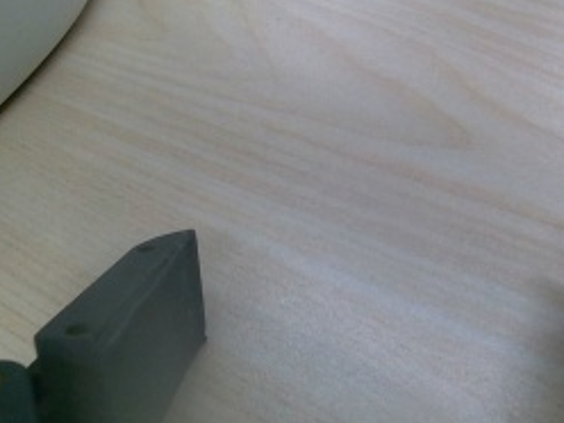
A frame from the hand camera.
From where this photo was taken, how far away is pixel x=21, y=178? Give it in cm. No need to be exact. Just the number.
14

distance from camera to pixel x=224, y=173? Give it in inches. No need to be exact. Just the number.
5

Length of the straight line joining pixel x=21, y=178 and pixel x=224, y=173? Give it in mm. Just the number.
55

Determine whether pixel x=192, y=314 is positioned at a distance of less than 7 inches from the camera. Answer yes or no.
Yes.

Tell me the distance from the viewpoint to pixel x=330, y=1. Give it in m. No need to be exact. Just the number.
0.16

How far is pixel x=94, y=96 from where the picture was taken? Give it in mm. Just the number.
155

